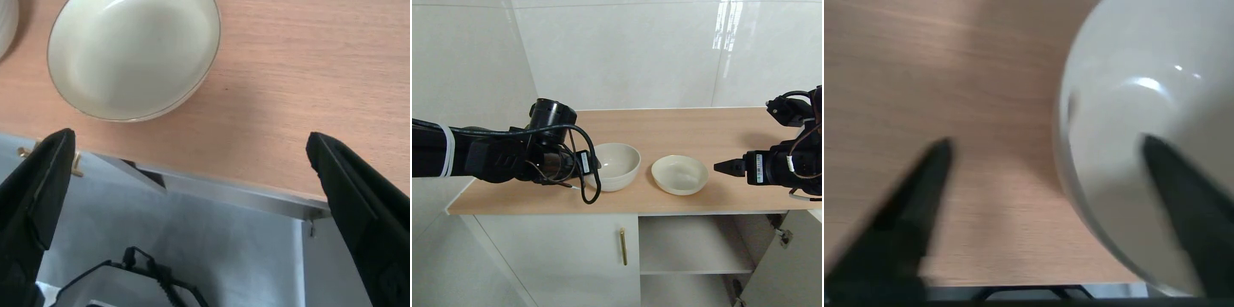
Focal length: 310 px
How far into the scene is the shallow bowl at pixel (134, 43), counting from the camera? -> 23.9 cm
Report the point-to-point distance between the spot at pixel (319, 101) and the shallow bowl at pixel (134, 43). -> 14.3 cm
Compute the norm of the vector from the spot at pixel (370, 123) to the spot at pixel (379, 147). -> 1.6 cm
